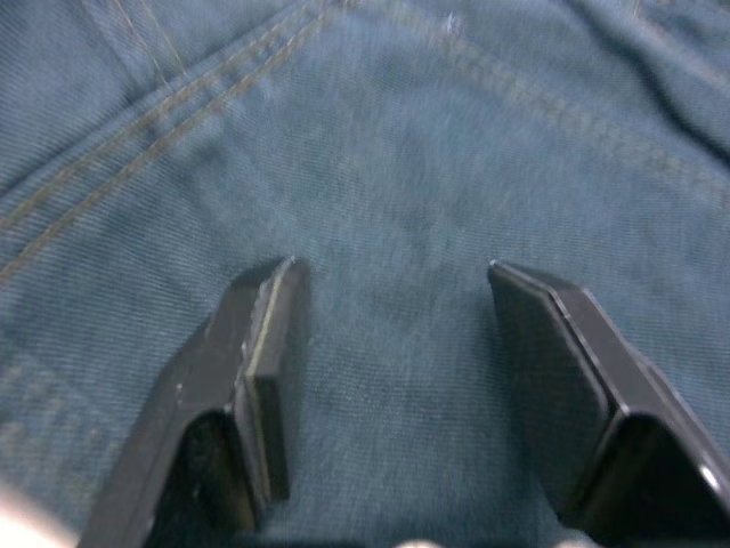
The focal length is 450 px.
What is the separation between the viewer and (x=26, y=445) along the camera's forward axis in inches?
2.86

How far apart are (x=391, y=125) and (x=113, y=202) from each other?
72 mm

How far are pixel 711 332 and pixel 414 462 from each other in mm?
83

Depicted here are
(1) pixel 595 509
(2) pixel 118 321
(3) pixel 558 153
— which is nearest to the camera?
(1) pixel 595 509

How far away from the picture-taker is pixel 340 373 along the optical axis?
91 millimetres

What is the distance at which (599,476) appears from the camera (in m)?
0.061

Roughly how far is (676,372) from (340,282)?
3.16 inches

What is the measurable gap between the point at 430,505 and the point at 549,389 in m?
0.032

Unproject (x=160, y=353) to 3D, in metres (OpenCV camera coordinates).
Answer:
(-0.036, 0.014, 0.081)

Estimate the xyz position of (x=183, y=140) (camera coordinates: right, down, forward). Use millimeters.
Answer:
(-40, -31, 103)

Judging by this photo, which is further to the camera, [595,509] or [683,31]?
[683,31]

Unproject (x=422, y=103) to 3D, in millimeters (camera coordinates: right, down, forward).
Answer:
(19, -50, 130)

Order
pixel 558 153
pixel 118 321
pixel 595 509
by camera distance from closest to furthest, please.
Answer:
pixel 595 509, pixel 118 321, pixel 558 153

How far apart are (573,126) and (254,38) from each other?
3.93 inches

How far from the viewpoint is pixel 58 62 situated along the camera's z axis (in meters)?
0.096

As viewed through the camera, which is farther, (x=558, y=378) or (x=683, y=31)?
(x=683, y=31)

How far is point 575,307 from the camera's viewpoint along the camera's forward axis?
0.228ft

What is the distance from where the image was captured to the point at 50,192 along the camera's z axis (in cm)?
8.7

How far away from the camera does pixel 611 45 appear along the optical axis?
0.158 metres

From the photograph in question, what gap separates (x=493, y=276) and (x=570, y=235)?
0.150ft

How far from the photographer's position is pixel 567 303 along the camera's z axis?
70mm

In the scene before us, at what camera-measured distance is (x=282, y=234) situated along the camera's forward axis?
10.0 cm
